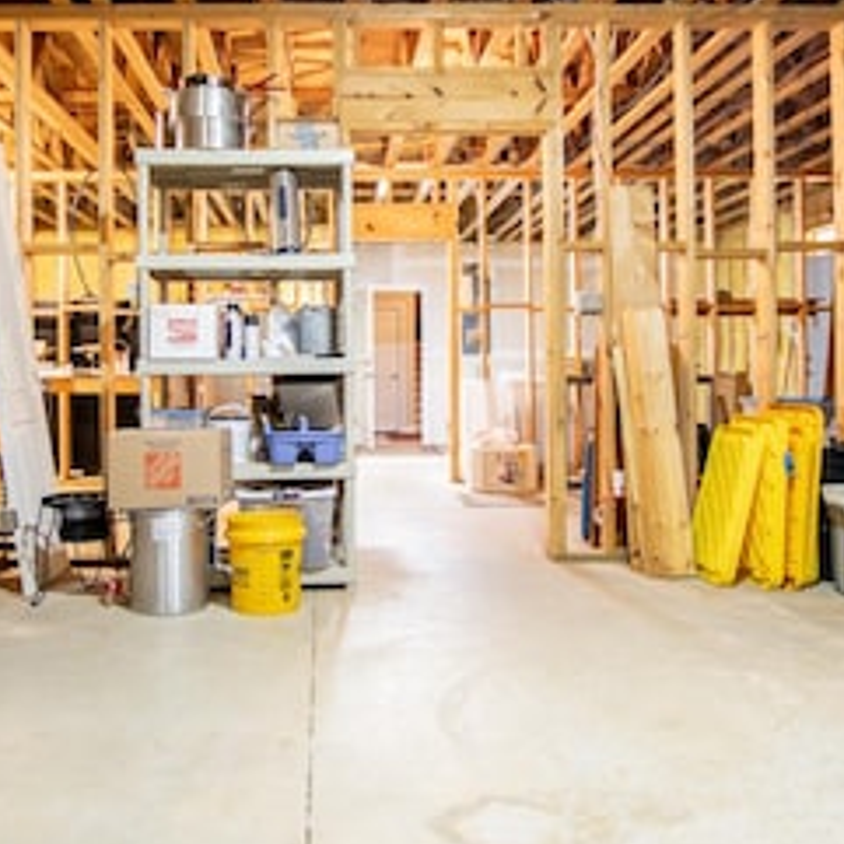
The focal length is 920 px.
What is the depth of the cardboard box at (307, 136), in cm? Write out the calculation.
Opposite edges: (271, 134), (342, 134)
True span: about 36.3 cm
Apparent span = 342 - 271 = 71 px
Distance from the camera = focal length * true span / apparent span = 920 * 36.3 / 71 = 470.4 cm
